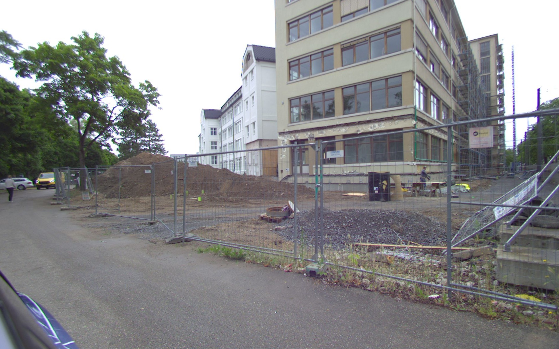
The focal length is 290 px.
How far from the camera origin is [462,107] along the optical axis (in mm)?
41365

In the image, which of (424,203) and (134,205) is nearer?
(424,203)

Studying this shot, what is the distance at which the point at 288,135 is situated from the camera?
1166 inches

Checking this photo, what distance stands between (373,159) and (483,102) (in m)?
54.7

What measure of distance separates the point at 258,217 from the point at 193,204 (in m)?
5.92

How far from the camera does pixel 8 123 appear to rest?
2752 centimetres

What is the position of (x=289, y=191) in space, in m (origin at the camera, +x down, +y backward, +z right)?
(1.12, -18.98, 0.97)

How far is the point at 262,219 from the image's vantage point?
8.90 meters

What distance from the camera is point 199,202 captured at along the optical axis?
16011mm

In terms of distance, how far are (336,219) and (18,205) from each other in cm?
1903

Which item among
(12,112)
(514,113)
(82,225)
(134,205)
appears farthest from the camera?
(12,112)

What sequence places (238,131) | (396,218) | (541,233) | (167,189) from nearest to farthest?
(541,233), (396,218), (167,189), (238,131)

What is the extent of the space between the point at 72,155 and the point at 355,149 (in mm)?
59991

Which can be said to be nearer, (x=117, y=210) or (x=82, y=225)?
(x=82, y=225)

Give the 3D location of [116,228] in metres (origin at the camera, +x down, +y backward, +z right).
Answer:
(1.70, -9.20, -5.04)

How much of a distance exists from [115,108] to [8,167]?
109 feet

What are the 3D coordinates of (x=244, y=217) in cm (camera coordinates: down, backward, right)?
(155, -1038, -109)

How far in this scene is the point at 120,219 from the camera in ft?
36.0

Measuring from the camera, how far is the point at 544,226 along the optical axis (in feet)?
17.6

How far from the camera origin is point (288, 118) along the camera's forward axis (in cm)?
2955

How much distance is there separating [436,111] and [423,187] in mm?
16516

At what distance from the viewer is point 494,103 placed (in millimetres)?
60939

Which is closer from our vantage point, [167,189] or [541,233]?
[541,233]
